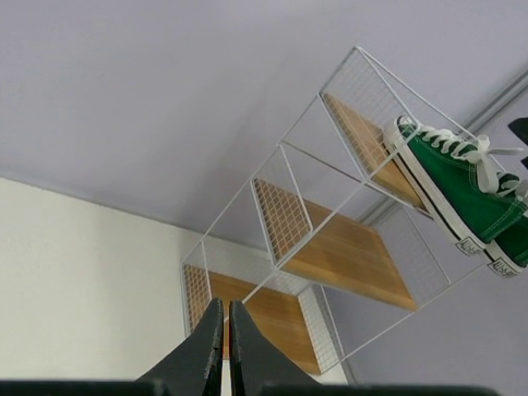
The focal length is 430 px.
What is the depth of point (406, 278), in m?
0.95
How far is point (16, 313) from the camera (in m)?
0.58
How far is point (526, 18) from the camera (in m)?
0.73
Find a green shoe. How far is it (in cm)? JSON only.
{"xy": [450, 171], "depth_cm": 49.8}
